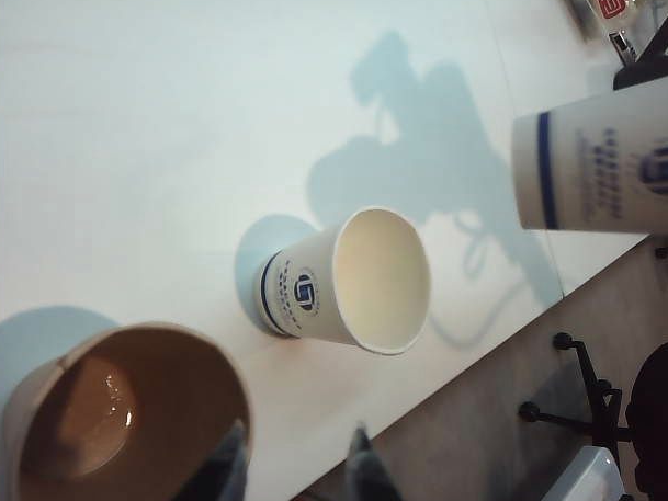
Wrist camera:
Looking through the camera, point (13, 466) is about 13.6 cm away.
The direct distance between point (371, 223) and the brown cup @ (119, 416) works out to 15.3 cm.
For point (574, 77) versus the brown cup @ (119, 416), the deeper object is point (574, 77).
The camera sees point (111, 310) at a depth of 24.5 cm.
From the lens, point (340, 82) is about 36.7 cm away.
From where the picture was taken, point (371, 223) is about 25.7 cm away.
